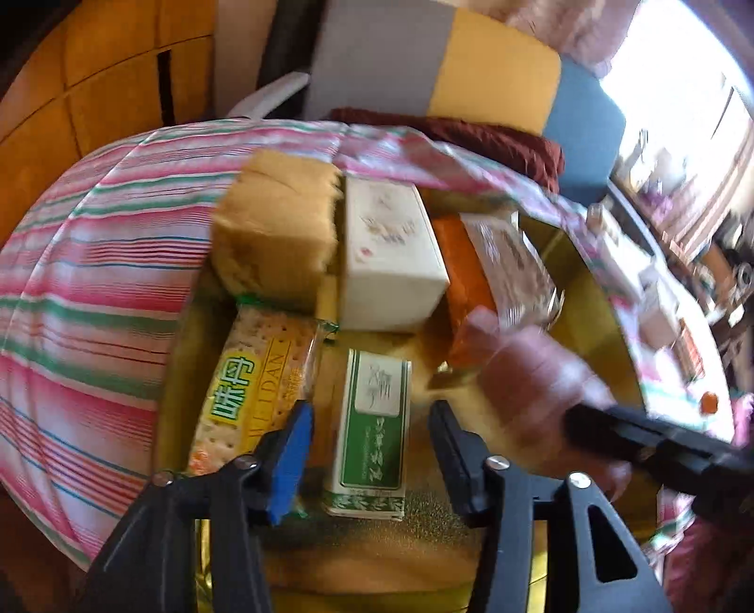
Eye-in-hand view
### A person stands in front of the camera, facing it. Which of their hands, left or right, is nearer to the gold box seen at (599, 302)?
left

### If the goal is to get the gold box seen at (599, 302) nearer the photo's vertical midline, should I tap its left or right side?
right

